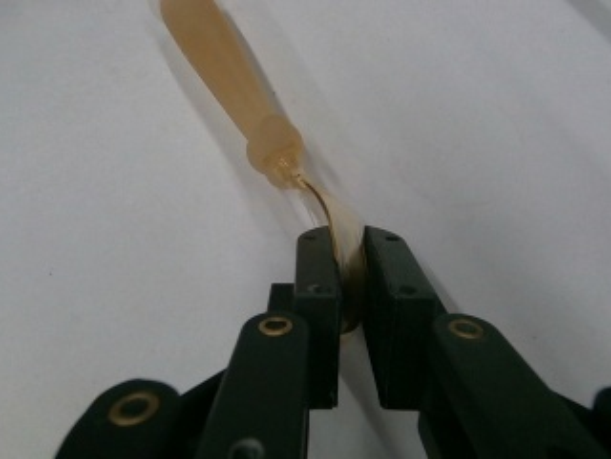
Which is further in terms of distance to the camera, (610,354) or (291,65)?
(291,65)

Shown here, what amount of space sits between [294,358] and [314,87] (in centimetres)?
9.6

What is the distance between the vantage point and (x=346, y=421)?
0.325 ft

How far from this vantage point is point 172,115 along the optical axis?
0.436 feet

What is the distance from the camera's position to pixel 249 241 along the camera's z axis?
11.6 centimetres

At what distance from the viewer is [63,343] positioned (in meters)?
0.110

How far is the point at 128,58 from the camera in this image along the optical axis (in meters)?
0.143

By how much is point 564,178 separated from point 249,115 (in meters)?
0.090

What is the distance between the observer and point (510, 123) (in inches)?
4.83

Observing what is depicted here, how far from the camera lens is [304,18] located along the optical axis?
143 mm

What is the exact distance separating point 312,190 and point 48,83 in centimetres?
10.7

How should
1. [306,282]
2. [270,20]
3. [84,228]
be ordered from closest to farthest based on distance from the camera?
[306,282] → [84,228] → [270,20]

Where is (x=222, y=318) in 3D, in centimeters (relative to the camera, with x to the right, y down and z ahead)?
(-2.2, 2.3, 10.9)

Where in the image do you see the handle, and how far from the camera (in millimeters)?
(220, 65), 126 millimeters

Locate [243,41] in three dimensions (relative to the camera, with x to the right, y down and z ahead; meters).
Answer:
(-0.020, -0.062, 0.136)

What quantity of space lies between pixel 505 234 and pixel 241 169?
0.245 feet

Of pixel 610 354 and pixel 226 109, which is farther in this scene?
pixel 226 109

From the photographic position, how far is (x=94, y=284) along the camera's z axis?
0.115 m
